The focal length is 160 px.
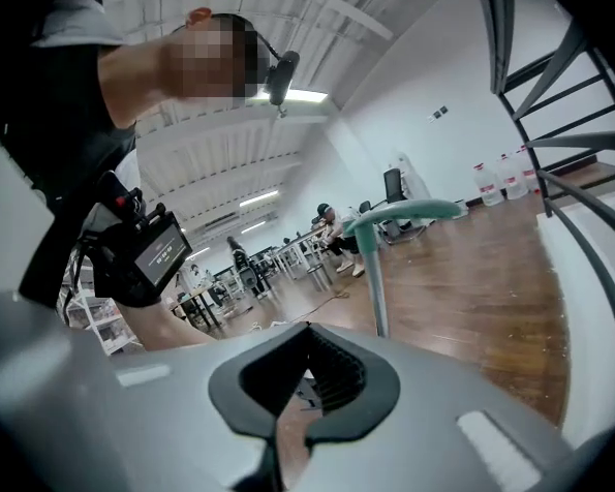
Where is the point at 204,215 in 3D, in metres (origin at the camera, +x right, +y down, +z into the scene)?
(-2.943, -0.875, 3.980)

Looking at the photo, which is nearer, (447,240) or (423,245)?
(447,240)

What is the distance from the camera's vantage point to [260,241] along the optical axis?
14.619 ft

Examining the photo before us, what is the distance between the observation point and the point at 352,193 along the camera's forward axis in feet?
10.055

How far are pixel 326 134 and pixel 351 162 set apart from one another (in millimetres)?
801

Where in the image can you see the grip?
(403, 211)

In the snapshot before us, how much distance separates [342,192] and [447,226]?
7.295 ft

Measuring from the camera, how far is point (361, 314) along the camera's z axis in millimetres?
986

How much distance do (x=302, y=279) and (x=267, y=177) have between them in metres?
3.044

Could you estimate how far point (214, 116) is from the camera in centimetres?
160.5

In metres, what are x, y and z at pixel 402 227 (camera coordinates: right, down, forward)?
(1.559, -0.303, 2.316)

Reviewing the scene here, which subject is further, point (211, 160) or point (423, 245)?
point (211, 160)

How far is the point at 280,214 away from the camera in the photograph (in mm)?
4863

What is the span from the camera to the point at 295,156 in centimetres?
374.0

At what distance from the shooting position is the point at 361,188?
269.2 cm

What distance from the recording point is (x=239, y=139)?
94.15 inches

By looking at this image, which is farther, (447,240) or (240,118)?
(240,118)

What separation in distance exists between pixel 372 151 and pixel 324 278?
7.249 ft
